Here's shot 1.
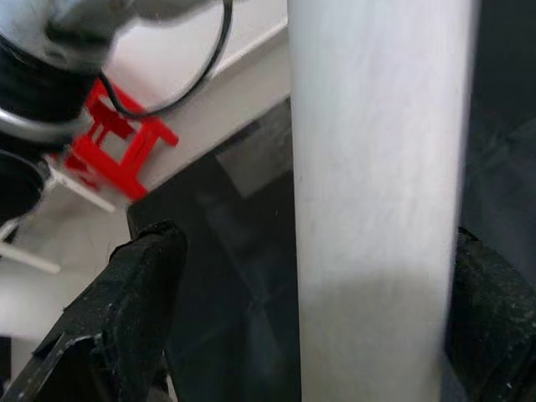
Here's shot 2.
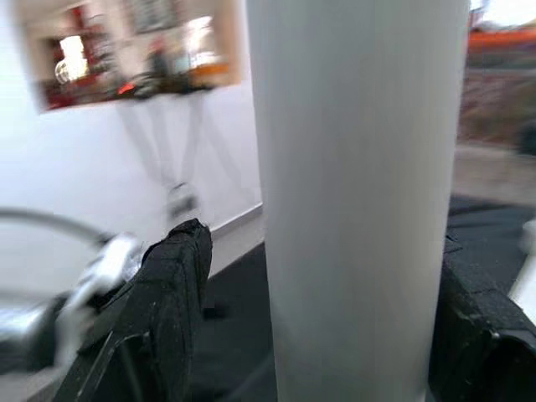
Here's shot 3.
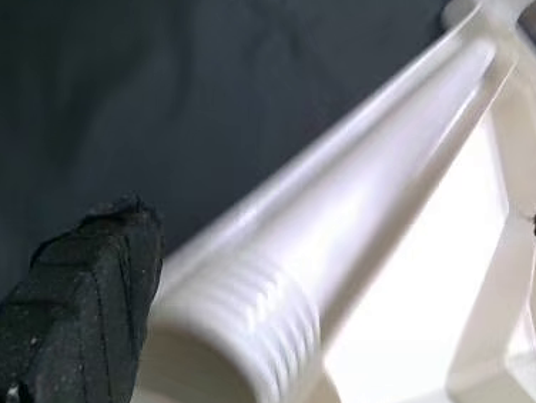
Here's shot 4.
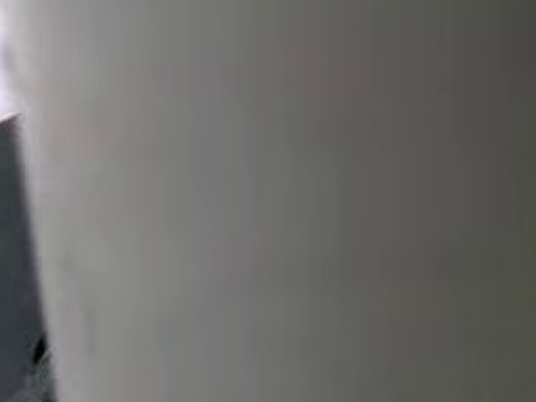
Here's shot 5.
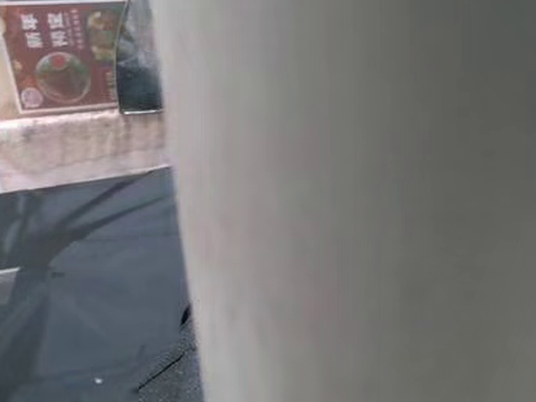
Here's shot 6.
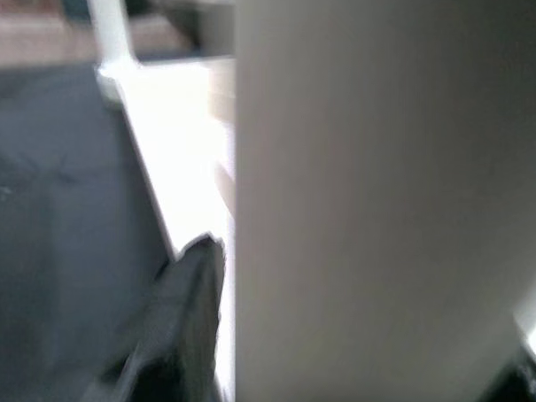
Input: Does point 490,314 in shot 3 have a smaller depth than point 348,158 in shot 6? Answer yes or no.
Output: No
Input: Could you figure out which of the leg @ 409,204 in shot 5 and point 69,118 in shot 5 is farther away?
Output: Point 69,118 in shot 5
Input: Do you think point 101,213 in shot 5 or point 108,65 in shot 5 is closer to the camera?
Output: Point 101,213 in shot 5
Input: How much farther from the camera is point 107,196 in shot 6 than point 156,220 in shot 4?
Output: 22.0 cm
